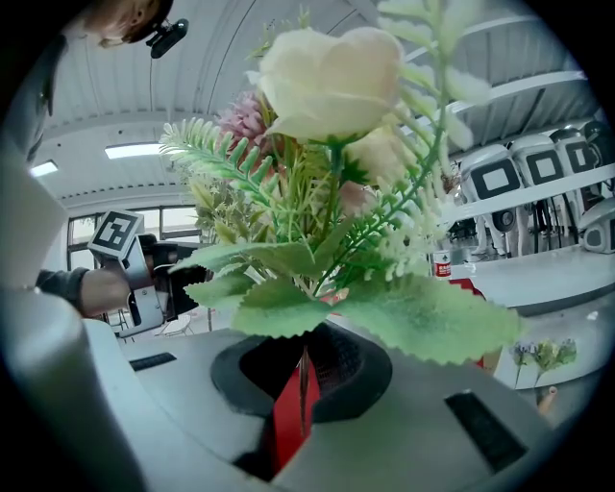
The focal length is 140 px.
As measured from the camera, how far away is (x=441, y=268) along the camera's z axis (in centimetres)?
57.3
